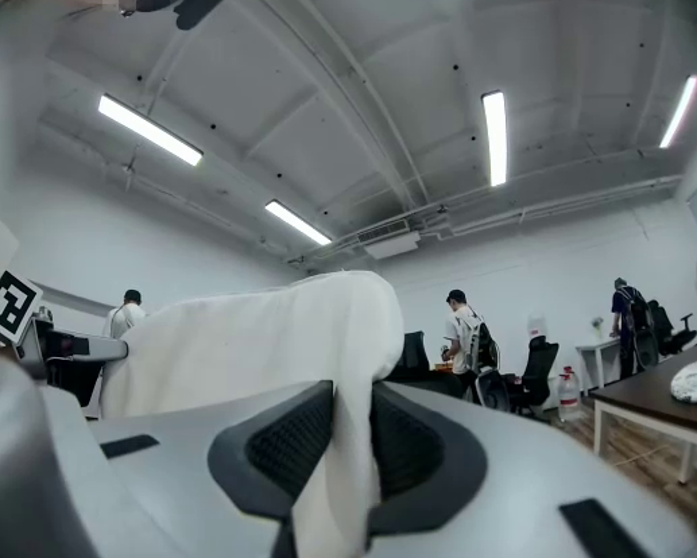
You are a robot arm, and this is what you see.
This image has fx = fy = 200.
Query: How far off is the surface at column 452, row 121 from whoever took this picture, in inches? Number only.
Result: 79.9
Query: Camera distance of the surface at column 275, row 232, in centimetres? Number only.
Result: 359.5
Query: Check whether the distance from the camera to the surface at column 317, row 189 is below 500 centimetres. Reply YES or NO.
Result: YES.
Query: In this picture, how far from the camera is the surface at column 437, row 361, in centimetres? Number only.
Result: 288.2
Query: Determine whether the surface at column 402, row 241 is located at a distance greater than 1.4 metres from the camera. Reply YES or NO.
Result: YES.
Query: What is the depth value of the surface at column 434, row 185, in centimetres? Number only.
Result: 303.8
